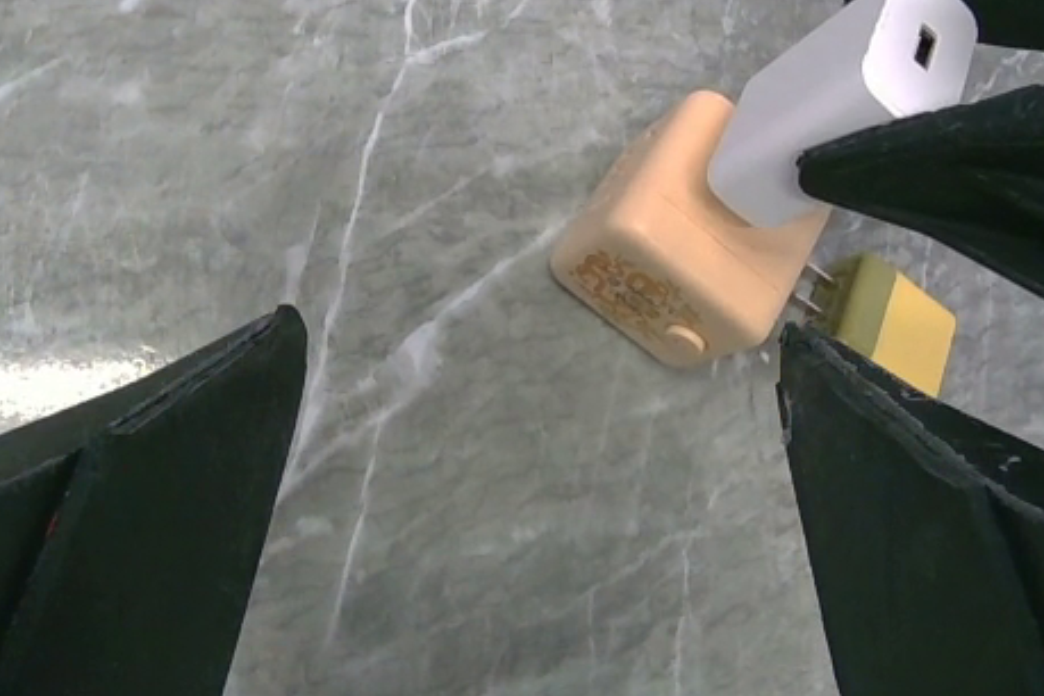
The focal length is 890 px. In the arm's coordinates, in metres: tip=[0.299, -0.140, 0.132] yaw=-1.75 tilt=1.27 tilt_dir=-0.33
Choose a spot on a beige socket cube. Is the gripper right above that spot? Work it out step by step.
Beige socket cube: pixel (697, 283)
Where the gripper would land: (381, 427)
Error right in the picture ≈ 0.070 m
Error up in the picture ≈ 0.036 m
Picture right, in the arm's axes = (cos(yaw), sin(yaw)) = (cos(-1.75), sin(-1.75)) = (-0.178, -0.984)
Picture up, in the arm's axes = (-sin(yaw), cos(yaw)) = (0.984, -0.178)
Move = error right × picture right + error up × picture up = 0.070 × (-0.178, -0.984) + 0.036 × (0.984, -0.178) = (0.023, -0.075) m
Goal = tip + move = (0.299, -0.140) + (0.023, -0.075) = (0.322, -0.215) m
Distance to move = √(0.023² + (-0.075)²) = 0.078 m
Lined up (within 0.02 m)? 0.078 ≥ 0.02, so no
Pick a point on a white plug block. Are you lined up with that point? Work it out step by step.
White plug block: pixel (888, 58)
Where the gripper would land: (381, 427)
Error right in the picture ≈ 0.072 m
Error up in the picture ≈ 0.065 m
Picture right, in the arm's axes = (cos(yaw), sin(yaw)) = (cos(-1.75), sin(-1.75)) = (-0.178, -0.984)
Picture up, in the arm's axes = (-sin(yaw), cos(yaw)) = (0.984, -0.178)
Move = error right × picture right + error up × picture up = 0.072 × (-0.178, -0.984) + 0.065 × (0.984, -0.178) = (0.051, -0.082) m
Goal = tip + move = (0.299, -0.140) + (0.051, -0.082) = (0.350, -0.222) m
Distance to move = √(0.051² + (-0.082)²) = 0.097 m
Lined up (within 0.02 m)? 0.097 ≥ 0.02, so no
